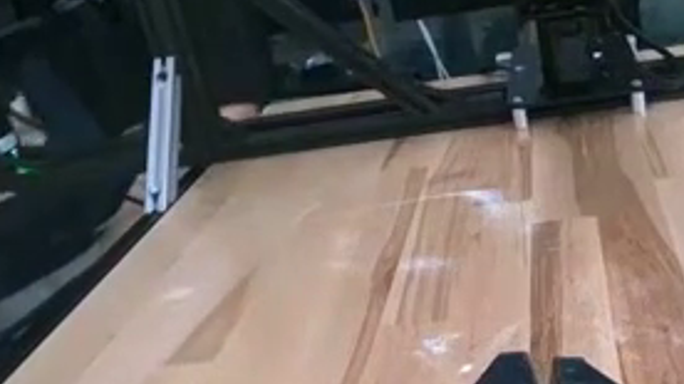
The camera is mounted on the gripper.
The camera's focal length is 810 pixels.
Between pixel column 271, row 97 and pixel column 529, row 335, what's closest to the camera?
Pixel column 529, row 335
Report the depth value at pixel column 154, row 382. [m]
0.472 m
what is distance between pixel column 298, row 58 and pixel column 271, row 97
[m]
0.054 m
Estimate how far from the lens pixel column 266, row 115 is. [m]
0.878 m
